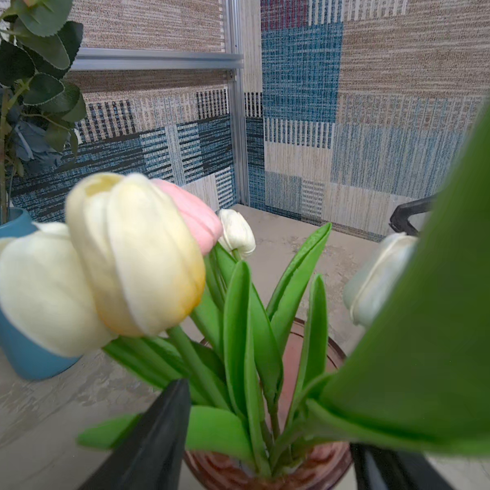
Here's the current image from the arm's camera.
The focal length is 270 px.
Which direction, right or left, would a robot push the vase at pixel [34, 363] to get it to the pink tulip at pixel [205, 227]?
Answer: right
which direction in depth does the pink tulip at pixel [205, 227] travel to get to the vase at pixel [34, 363]: farther from the camera or closer to it?
Answer: farther
which way from the gripper is the white tulip at pixel [238, 239] in the image, left or right?
Answer: left
The vase at pixel [34, 363] remains still. In the picture, must the white tulip at pixel [238, 239] travel down or up to get to it?
Answer: down
With this view, which vertical direction should the gripper go to avoid bumping into the pink tulip at pixel [205, 227]?
Answer: down
If the pink tulip at pixel [205, 227] stays put, does the white tulip at pixel [238, 239] need a nudge closer to the camera or farther from the camera to meet it?
Answer: closer
